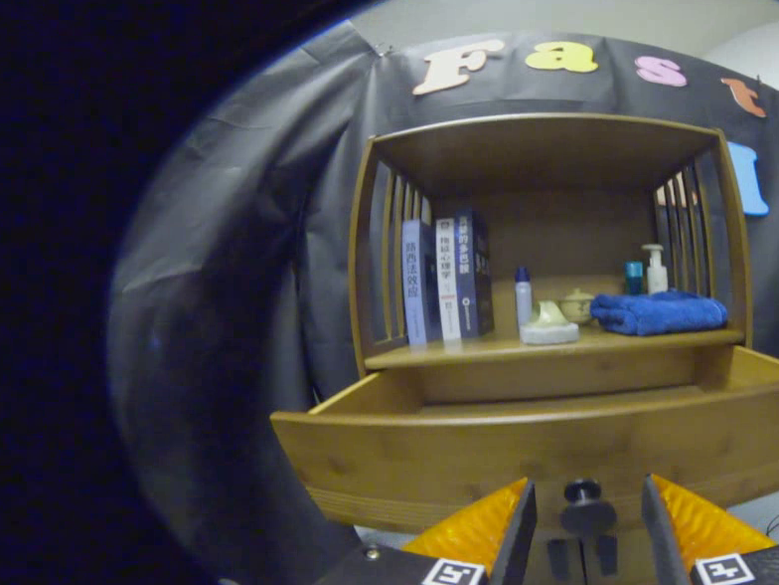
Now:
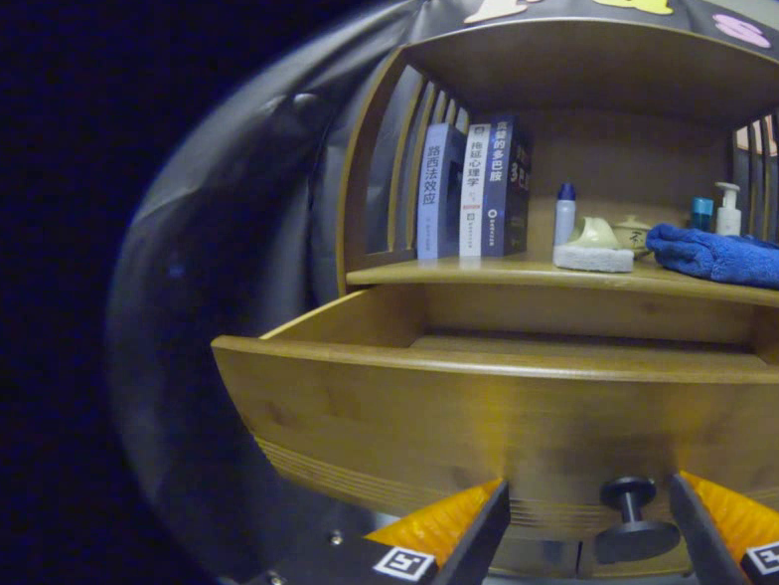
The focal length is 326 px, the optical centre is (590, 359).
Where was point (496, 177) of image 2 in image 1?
[464, 269]
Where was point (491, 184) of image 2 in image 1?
[461, 276]
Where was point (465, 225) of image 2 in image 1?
[445, 313]
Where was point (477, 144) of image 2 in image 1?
[445, 239]
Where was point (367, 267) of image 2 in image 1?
[376, 353]
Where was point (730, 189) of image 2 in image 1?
[655, 250]
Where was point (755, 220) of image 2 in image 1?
[678, 271]
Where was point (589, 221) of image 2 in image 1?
[543, 305]
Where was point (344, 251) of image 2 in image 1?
[360, 340]
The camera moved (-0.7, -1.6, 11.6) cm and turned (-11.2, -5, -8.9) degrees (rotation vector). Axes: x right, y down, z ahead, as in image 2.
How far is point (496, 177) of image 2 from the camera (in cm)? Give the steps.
Match in image 1: (464, 269)
Lens distortion: too large to triangulate
Depth by eye ≈ 38.9 cm
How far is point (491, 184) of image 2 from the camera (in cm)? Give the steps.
Match in image 1: (461, 276)
Lens distortion: too large to triangulate
Depth by eye ≈ 39.3 cm
